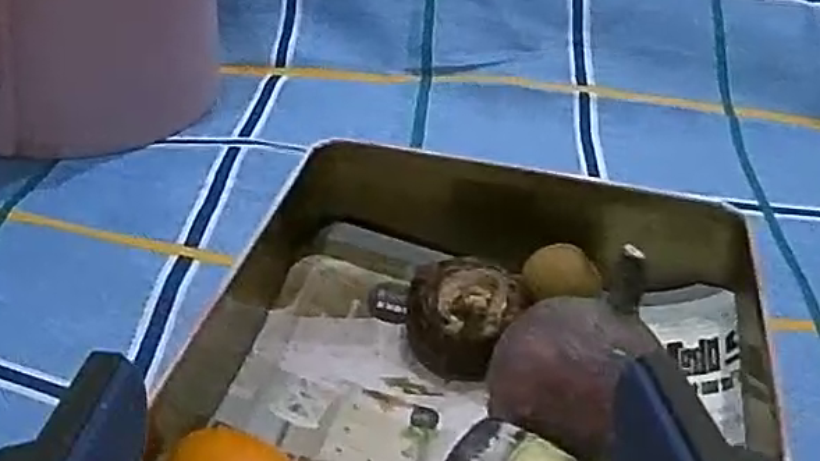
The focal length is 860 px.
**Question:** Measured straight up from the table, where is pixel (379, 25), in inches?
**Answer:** It's 0.7 inches up.

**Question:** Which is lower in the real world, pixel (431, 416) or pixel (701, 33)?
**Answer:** It's pixel (431, 416).

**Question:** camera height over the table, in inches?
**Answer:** It's 7.4 inches up.

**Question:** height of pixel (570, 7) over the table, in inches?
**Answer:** It's 1.3 inches up.

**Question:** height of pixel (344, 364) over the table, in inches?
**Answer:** It's 0.0 inches up.

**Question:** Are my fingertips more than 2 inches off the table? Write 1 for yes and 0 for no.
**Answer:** 1.

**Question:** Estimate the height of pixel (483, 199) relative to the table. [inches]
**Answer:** Its height is 1.1 inches.

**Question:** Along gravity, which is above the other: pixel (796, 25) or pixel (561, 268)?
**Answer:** It's pixel (796, 25).

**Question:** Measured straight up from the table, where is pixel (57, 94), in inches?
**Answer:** It's 1.0 inches up.

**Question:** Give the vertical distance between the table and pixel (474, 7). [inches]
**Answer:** Its height is 1.2 inches.

